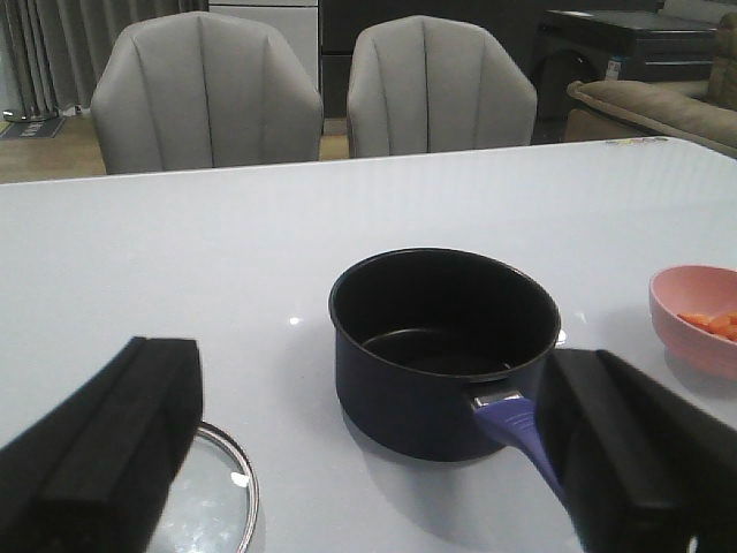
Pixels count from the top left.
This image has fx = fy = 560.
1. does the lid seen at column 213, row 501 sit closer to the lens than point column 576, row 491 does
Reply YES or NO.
NO
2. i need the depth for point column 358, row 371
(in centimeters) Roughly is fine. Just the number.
39
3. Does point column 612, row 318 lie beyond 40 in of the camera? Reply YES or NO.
NO
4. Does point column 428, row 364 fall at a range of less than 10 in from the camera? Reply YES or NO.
NO
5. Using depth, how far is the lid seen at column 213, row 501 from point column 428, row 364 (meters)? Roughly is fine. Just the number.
0.20
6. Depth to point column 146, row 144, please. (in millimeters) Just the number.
1226
